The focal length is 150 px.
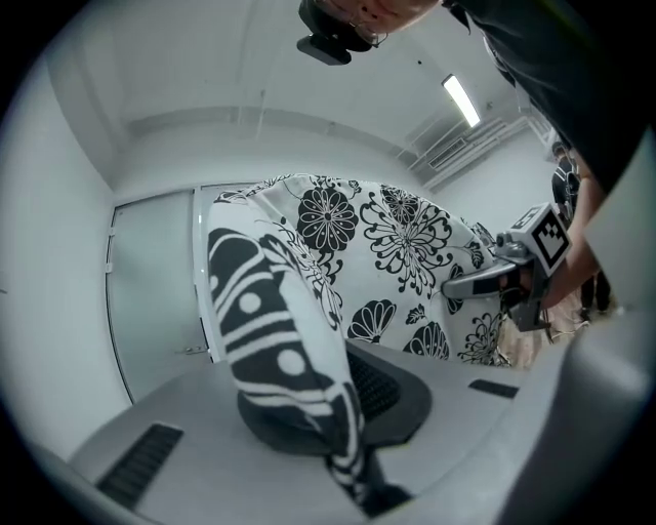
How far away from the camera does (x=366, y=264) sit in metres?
0.180

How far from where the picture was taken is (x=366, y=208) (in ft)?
0.647

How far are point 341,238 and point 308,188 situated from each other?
0.073 meters

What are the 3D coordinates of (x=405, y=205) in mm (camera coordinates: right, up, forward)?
(121, 90, 224)

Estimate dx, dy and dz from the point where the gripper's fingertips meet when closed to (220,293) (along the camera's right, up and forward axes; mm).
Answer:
(-53, 40, -54)

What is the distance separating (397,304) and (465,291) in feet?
0.357

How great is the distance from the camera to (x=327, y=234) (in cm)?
17.7

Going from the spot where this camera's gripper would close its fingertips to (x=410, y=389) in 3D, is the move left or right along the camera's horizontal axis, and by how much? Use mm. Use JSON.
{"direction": "right", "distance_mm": 23}

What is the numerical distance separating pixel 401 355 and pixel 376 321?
99 millimetres

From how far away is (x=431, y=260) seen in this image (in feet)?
0.707

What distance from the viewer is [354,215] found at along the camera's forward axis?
0.190 meters

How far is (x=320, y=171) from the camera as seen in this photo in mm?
1311

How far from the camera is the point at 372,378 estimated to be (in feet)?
0.214

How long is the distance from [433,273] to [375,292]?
0.108 m

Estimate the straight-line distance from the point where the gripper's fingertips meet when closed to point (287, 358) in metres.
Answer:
0.069

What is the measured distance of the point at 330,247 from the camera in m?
0.176

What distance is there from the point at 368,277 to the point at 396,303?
47 millimetres

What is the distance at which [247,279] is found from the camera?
0.200 feet

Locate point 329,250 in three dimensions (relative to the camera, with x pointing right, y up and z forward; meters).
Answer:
(0.001, 0.013, 0.175)

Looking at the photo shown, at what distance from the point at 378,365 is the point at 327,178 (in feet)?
0.655

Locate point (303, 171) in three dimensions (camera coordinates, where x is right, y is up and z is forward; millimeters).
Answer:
(-222, 798, 1245)
